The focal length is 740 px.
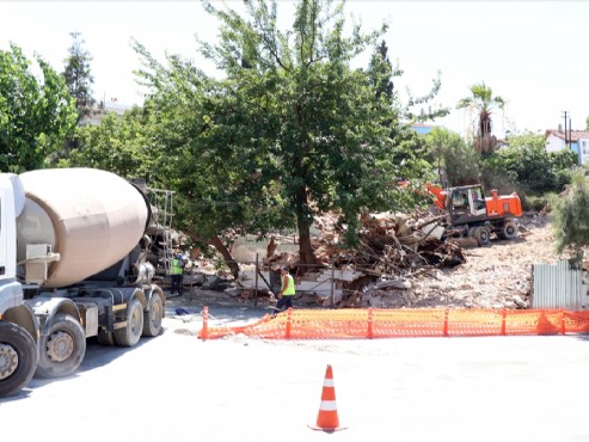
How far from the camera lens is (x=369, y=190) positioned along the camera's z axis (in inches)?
879

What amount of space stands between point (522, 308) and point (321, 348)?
9.75 m

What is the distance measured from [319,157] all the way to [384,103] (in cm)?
284

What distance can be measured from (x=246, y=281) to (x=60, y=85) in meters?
9.11

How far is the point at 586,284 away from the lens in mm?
22935

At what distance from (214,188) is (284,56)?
481 cm

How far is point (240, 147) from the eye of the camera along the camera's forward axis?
877 inches

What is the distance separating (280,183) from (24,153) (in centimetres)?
761

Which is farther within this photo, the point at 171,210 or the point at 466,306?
the point at 466,306

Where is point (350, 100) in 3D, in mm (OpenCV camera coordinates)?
(1722, -3687, 22707)

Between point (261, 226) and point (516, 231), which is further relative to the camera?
point (516, 231)

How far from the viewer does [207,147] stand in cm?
2300

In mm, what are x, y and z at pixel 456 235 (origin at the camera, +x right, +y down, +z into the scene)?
(7775, 715, 35576)

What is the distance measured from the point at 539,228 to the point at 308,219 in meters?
22.3

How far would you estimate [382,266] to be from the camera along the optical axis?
25484mm

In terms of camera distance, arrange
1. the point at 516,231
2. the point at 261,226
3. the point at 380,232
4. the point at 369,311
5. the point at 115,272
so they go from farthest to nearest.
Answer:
1. the point at 516,231
2. the point at 380,232
3. the point at 261,226
4. the point at 369,311
5. the point at 115,272

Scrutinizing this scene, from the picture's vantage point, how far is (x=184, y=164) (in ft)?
76.3

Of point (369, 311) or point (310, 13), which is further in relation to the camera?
point (310, 13)

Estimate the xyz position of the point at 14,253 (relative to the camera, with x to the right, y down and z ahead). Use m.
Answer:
(-4.02, 0.47, 10.48)

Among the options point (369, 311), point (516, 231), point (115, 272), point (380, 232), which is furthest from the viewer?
point (516, 231)

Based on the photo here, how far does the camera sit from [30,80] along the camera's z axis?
20.1 metres

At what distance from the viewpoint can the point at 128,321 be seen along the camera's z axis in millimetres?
14613

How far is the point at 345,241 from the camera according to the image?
75.4ft
